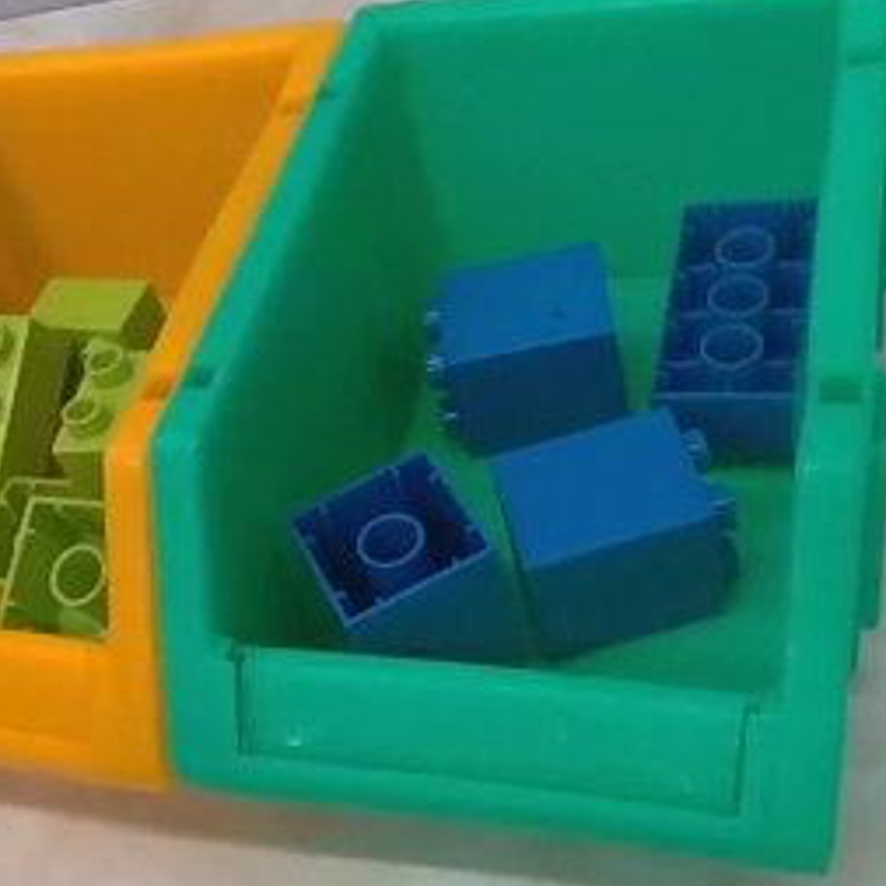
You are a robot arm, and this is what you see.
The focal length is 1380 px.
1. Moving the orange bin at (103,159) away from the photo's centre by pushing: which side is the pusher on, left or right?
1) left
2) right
2)
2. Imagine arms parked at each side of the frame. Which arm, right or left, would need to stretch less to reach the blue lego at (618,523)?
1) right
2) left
1)
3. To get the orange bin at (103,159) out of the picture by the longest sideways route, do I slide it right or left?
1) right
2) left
1)
